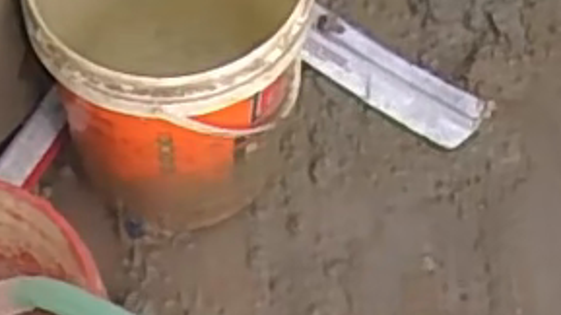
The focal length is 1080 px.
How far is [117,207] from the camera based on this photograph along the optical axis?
141.8 centimetres

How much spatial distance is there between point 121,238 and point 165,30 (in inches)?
11.16

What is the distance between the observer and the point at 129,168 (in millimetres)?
1278

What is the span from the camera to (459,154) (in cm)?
152.4

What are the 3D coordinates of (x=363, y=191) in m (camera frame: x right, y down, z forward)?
(0.112, 0.046, 1.493)

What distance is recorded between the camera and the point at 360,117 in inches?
60.62

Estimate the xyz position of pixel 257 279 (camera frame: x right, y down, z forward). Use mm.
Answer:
(-31, 158, 1417)

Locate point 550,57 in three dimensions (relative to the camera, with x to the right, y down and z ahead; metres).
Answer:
(0.397, -0.148, 1.648)

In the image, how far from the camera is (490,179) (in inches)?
59.49

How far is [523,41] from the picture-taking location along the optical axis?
1638 millimetres

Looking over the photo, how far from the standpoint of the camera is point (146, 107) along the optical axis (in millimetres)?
1102

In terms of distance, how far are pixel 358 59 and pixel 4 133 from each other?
20.46 inches

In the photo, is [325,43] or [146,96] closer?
[146,96]

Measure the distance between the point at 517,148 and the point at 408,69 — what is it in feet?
0.623

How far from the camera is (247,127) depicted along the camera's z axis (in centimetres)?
124.1

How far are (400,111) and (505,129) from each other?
5.71 inches

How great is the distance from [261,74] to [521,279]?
0.530 metres

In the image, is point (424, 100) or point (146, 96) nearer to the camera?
point (146, 96)

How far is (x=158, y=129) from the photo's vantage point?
1.201m

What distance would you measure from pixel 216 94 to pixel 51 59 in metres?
0.181
